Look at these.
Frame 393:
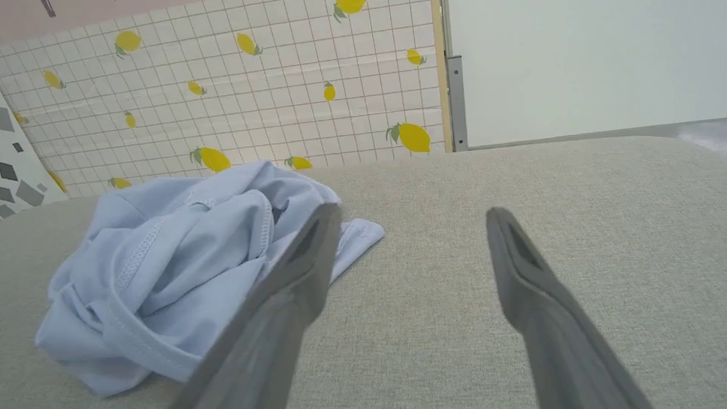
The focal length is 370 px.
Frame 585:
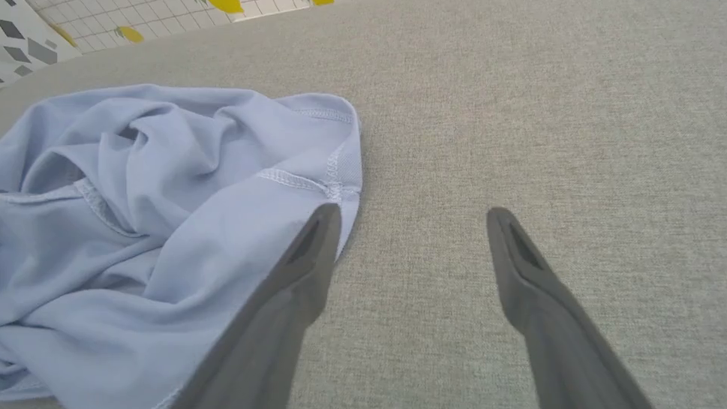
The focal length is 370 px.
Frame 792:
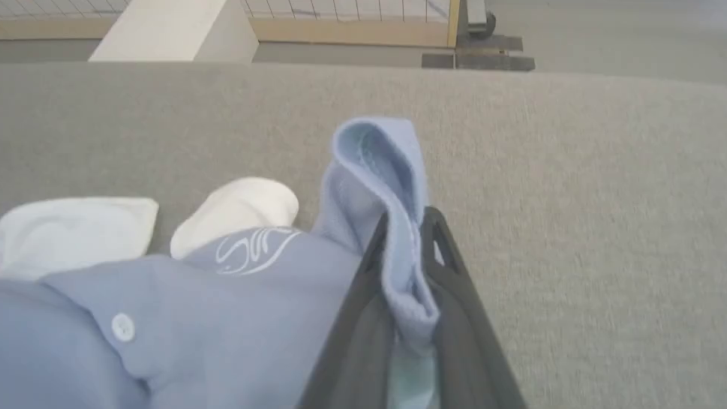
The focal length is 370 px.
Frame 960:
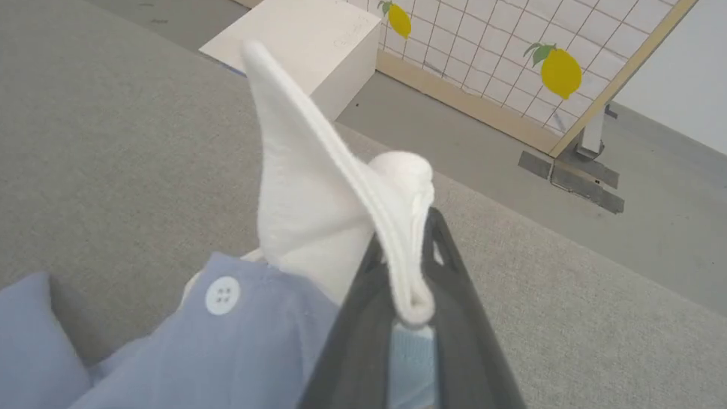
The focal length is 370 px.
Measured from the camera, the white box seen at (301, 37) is 0.704 metres away.
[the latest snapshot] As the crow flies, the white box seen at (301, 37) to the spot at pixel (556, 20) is 0.459 metres.
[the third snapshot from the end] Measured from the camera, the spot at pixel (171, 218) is 0.200 metres away.
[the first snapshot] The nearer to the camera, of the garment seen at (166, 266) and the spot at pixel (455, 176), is the garment seen at (166, 266).
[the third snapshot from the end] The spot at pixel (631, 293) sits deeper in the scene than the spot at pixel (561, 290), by 0.070 metres.
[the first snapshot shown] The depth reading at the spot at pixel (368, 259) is 0.317 metres.
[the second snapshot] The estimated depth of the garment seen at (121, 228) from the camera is 0.211 metres.
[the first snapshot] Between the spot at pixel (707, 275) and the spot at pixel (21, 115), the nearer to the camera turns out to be the spot at pixel (707, 275).
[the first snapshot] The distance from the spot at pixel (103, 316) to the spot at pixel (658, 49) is 1.287 metres.
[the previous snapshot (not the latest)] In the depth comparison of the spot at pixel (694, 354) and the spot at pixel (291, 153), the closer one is the spot at pixel (694, 354).
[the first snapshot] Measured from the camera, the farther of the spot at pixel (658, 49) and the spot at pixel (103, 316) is the spot at pixel (658, 49).
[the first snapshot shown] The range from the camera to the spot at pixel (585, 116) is 1.043 metres.
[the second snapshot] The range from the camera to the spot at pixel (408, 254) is 0.187 metres.
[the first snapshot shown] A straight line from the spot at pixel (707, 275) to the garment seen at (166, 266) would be 0.373 metres long.
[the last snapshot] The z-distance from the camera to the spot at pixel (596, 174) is 0.783 metres.
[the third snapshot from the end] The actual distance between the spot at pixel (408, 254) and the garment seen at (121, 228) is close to 0.155 metres.
